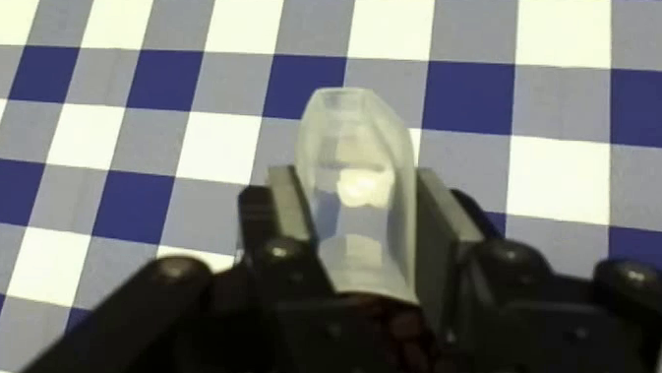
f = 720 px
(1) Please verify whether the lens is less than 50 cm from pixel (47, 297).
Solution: yep
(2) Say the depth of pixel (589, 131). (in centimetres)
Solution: 37.7 cm
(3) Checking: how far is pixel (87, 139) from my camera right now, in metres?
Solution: 0.429 m
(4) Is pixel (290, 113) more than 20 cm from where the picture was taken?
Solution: yep
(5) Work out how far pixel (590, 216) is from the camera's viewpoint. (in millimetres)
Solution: 363 mm
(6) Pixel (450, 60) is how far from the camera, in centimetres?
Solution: 40.4 cm
